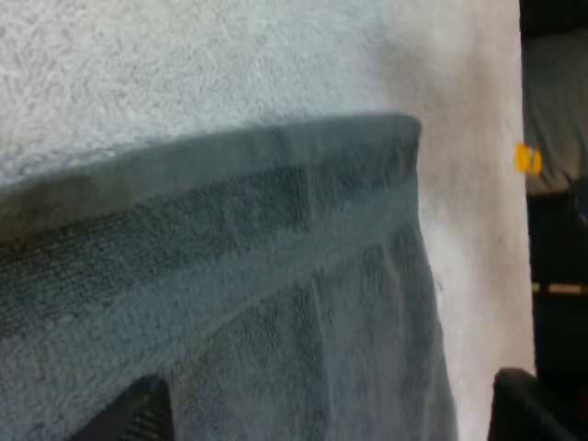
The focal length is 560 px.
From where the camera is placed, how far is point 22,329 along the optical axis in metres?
0.16

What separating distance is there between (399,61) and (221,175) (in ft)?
0.54

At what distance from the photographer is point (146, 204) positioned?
188 millimetres

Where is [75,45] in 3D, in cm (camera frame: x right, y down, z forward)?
(-6.7, -5.4, 16.5)

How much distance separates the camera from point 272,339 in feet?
0.80

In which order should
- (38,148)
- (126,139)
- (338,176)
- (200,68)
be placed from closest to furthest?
(38,148)
(126,139)
(200,68)
(338,176)

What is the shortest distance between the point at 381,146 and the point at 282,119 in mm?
90

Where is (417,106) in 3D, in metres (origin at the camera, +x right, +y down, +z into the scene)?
(0.070, -0.078, 0.353)

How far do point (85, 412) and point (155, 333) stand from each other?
0.108ft

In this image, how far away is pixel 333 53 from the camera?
0.27 metres

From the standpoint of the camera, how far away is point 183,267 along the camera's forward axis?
0.663 feet

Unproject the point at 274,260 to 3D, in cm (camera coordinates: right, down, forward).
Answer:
(-1.4, 1.3, 24.3)

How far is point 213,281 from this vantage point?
0.702 ft

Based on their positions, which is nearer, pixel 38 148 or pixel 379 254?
pixel 38 148

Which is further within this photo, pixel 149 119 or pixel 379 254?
pixel 379 254

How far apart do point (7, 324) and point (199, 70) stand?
0.351 ft

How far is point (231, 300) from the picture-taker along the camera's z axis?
0.22 m

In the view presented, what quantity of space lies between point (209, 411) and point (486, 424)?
1.108 feet

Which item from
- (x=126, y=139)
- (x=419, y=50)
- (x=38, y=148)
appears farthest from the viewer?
(x=419, y=50)

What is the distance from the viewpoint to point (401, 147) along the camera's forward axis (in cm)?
33.6

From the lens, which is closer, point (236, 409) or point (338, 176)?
point (236, 409)

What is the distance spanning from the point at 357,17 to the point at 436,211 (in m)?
0.15

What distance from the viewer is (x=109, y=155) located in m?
0.18
